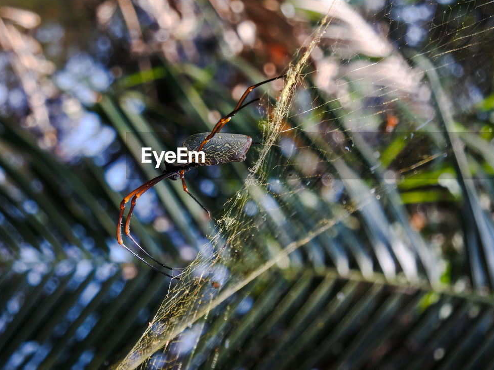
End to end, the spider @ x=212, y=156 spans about 9.5cm.
